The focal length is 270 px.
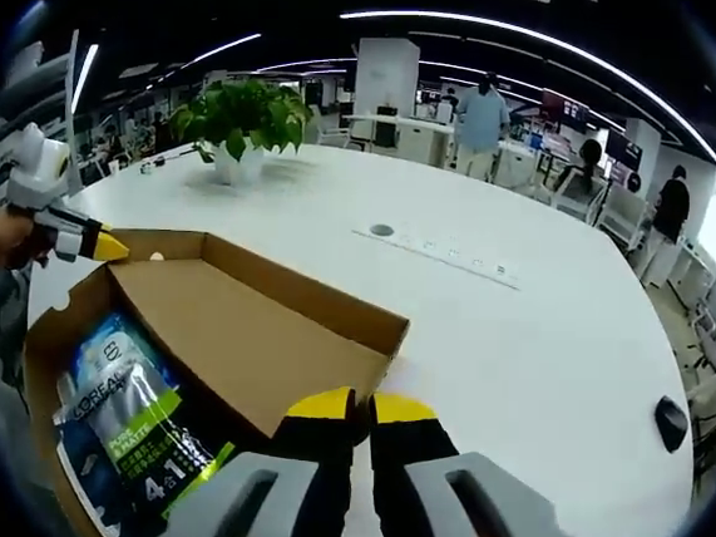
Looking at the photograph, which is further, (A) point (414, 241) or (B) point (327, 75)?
(B) point (327, 75)

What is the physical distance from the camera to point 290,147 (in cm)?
101.8

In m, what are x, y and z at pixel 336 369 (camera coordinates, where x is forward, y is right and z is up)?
(0.188, -0.016, -0.076)

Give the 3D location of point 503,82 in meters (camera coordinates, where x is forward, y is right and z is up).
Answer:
(4.179, 3.258, 4.239)

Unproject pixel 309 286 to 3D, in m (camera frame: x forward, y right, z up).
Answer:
(0.251, -0.047, -0.017)

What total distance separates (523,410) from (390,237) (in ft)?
1.072

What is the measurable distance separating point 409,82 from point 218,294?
235.91 inches

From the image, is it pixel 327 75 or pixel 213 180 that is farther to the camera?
pixel 327 75

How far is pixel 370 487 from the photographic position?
145mm

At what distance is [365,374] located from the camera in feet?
0.623

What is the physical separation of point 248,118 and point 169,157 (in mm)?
970

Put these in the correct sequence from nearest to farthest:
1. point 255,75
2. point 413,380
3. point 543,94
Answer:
1. point 413,380
2. point 543,94
3. point 255,75

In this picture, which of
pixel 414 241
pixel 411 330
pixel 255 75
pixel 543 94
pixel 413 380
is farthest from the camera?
pixel 255 75

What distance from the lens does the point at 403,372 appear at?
0.769 feet

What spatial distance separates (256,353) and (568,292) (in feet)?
1.548

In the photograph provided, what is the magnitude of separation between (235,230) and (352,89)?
5.944m

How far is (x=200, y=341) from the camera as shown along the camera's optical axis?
0.551 feet

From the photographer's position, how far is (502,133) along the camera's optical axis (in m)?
2.197

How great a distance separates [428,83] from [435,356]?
6.705 m

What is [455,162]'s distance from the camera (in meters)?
2.475

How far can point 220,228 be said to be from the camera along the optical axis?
43.2 cm

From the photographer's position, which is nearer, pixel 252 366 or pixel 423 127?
pixel 252 366

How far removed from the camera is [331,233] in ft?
1.421
